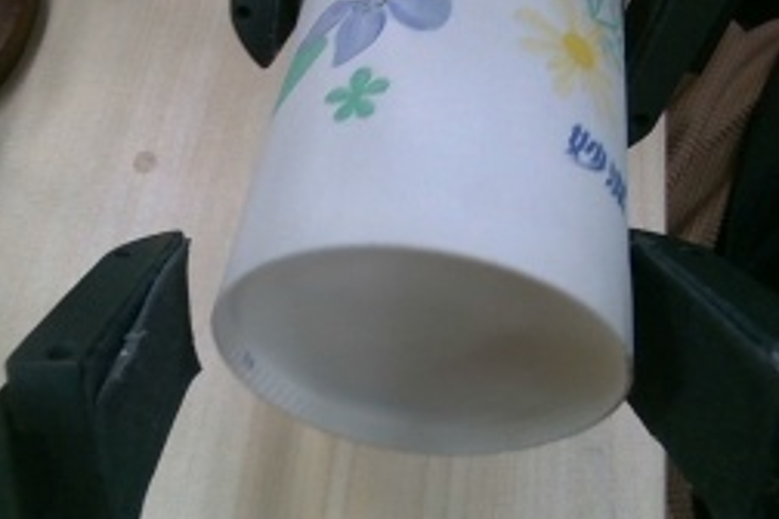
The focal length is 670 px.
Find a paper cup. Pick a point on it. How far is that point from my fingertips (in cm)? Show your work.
Where the fingertips would meet: at (394, 276), depth ≈ 11.4 cm
Paper cup: at (425, 316), depth ≈ 7.9 cm
Forward = object depth − fingertip depth = 7.9 − 11.4 = -3.5 cm
Right of the fingertips ≈ 0.1 cm
Down from the fingertips ≈ 0.3 cm
Total distance = √(forward² + right² + down²) = √((-3.5)² + 0.1² + 0.3²) = 3.5 cm
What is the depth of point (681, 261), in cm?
8.2
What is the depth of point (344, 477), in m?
0.164
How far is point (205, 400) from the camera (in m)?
0.166
